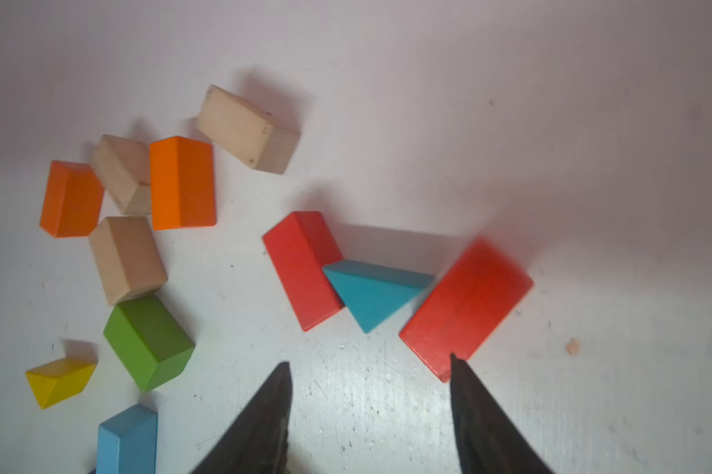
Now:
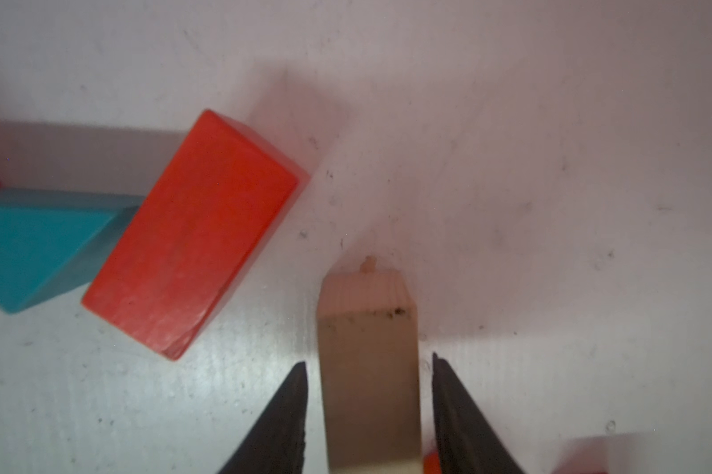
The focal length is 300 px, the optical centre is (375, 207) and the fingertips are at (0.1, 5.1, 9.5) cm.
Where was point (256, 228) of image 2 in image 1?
[503, 311]
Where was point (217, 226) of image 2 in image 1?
[479, 306]
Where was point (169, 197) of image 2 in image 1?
[452, 285]
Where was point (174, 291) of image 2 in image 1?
[450, 339]
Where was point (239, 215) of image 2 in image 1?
[493, 302]
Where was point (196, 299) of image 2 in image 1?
[462, 347]
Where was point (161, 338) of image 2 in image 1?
[439, 367]
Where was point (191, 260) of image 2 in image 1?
[462, 323]
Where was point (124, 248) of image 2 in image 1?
[425, 310]
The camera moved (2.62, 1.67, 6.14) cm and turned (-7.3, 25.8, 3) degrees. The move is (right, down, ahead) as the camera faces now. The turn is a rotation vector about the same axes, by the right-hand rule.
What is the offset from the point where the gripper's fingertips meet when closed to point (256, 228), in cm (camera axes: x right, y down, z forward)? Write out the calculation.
Same point in image 1: (503, 311)
Lens distortion: small
With the camera's turn undone = (503, 311) rotated by (7.3, -25.8, -3) degrees = (363, 260)
Parallax in x = 363 - 256 = 107 px
Pixels from centre = 363 - 375 = -12 px
Depth = (focal length · move right - pixels from centre · move ahead) / parallax = (300 · 2.62 - (-12) · 6.14) / 107 = (786 - (-73.68)) / 107 = 859.68 / 107 = 8.0 cm
Right of the camera = (x - centre x) · depth / focal length = (256 - 375) · 8.0 / 300 = -3.2 cm
Down from the camera = (y - centre y) · depth / focal length = (228 - 207) · 8.0 / 300 = 0.6 cm
Offset = (right, down, depth) - fingertips = (-3.2, 0.6, 8.0) - (0.1, 5.1, 9.5) = (-3.3, -4.5, -1.5) cm
Would the fingertips close on that exact spot? no
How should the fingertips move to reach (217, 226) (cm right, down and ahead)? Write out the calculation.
Same point in image 1: (479, 306)
Lens distortion: small
With the camera's turn undone = (479, 306) rotated by (7.3, -25.8, -3) degrees = (342, 259)
Parallax in x = 342 - 217 = 125 px
Pixels from centre = 342 - 375 = -33 px
Depth = (focal length · move right - pixels from centre · move ahead) / parallax = (300 · 2.62 - (-33) · 6.14) / 125 = (786 - (-202.62)) / 125 = 988.62 / 125 = 7.9 cm
Right of the camera = (x - centre x) · depth / focal length = (217 - 375) · 7.9 / 300 = -4.2 cm
Down from the camera = (y - centre y) · depth / focal length = (226 - 207) · 7.9 / 300 = 0.5 cm
Offset = (right, down, depth) - fingertips = (-4.2, 0.5, 7.9) - (0.1, 5.1, 9.5) = (-4.3, -4.6, -1.6) cm
Would the fingertips close on that exact spot? no
